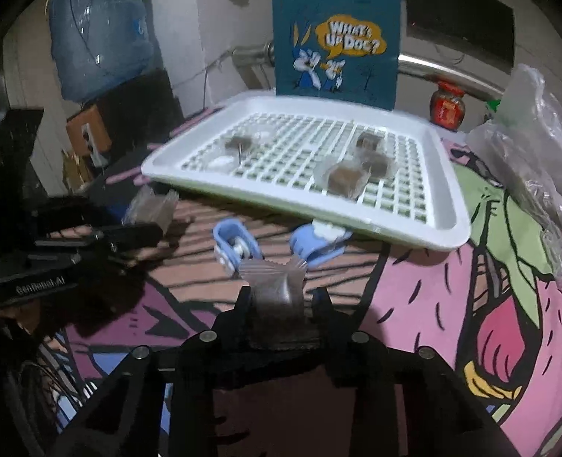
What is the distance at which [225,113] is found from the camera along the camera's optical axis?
1.041ft

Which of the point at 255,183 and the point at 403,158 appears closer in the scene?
the point at 255,183

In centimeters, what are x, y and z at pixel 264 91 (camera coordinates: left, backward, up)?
(4.5, -54.9, 37.9)

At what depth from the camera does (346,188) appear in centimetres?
17.8

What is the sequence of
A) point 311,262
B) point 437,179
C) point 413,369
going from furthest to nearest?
point 437,179 → point 311,262 → point 413,369

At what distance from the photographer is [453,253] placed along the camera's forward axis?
0.151 meters

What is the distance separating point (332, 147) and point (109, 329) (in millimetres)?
287

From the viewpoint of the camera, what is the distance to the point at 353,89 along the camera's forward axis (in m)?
0.388

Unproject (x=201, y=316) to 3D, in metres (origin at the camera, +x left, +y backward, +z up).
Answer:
(0.052, -0.134, -0.057)

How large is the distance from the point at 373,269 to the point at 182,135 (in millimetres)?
269

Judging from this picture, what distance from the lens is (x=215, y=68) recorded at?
47.4 cm

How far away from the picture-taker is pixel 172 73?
481 millimetres

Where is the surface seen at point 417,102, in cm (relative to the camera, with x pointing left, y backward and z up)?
(-32.9, -41.4, 30.7)

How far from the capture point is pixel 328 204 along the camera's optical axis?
145 mm

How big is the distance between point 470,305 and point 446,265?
0.040m

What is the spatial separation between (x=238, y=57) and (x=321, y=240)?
0.631 metres

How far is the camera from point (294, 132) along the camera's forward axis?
0.293 metres

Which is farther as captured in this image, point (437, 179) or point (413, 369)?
point (437, 179)

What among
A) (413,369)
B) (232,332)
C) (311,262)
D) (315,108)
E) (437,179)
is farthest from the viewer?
(315,108)

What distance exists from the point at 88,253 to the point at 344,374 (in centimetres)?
13.6

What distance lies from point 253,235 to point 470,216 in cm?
22.3

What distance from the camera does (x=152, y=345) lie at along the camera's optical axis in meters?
0.117

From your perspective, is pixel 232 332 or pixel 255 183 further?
pixel 255 183
